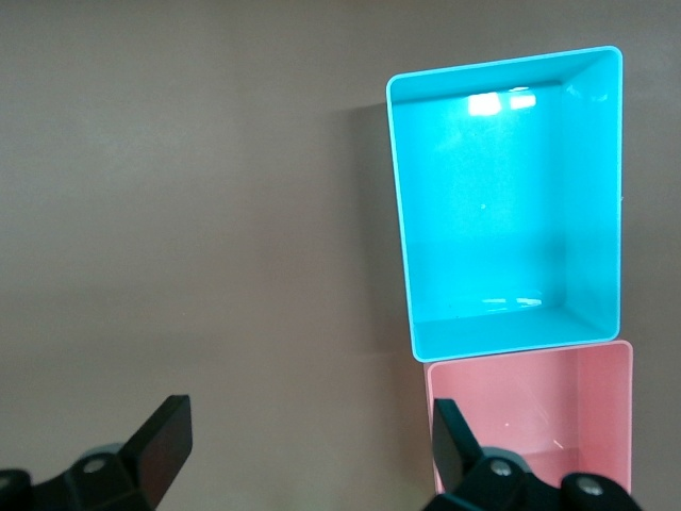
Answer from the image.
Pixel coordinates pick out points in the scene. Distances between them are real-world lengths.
Operator: Length of the straight line joining point (32, 231) and point (666, 257)?
Robot: About 872 mm
Operator: Point (593, 204) — depth?
Robot: About 487 mm
Operator: How far does point (7, 223) lie from the point of view of this shot?
Robot: About 561 mm
Operator: What's the camera depth reading for point (32, 231)?
Robot: About 563 mm
Operator: In this picture, how far from the camera is point (476, 204)?
Robot: About 547 mm
